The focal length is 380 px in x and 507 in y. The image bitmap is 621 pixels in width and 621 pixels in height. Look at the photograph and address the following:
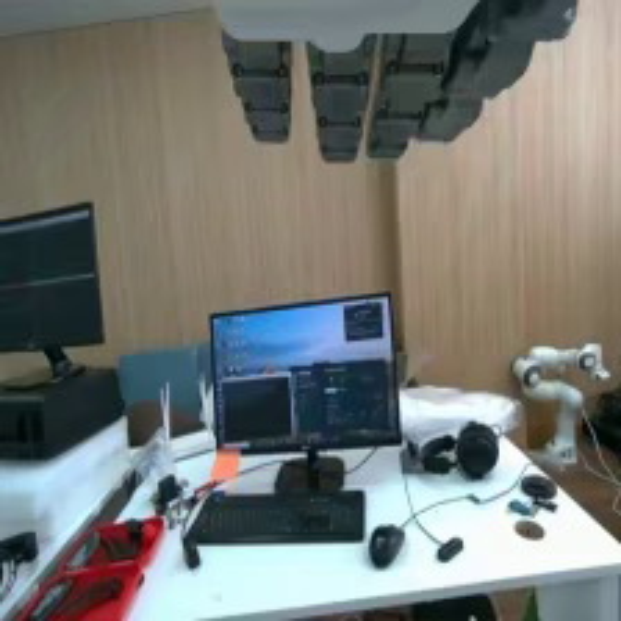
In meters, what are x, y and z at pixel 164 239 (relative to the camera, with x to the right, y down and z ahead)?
(-1.102, -0.386, 2.795)

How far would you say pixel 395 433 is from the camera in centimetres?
108.1

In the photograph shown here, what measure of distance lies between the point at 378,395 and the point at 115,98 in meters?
2.638

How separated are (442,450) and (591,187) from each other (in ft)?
7.980

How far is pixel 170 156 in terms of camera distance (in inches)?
107.95

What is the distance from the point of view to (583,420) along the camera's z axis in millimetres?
2930

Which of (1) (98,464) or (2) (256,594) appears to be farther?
(1) (98,464)

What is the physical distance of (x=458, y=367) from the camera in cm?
270.1

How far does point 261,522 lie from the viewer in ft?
3.167

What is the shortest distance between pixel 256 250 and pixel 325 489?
6.405 ft

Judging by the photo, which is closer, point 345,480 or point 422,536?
point 422,536

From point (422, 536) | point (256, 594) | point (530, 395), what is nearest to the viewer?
point (256, 594)

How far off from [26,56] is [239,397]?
9.272 ft

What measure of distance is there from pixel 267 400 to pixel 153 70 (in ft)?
7.805

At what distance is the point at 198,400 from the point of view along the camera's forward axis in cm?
262.0

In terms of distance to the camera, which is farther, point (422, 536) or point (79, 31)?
point (79, 31)

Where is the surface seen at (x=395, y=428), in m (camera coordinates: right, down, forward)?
(0.229, 0.255, 1.081)

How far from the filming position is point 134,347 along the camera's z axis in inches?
112.97

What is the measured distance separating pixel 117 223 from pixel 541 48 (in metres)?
3.137

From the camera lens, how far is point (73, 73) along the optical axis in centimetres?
268.5

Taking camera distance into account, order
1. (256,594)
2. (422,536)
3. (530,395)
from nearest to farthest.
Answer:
(256,594)
(422,536)
(530,395)

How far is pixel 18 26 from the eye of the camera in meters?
2.563

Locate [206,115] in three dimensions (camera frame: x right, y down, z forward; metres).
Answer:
(-0.777, -1.055, 2.726)
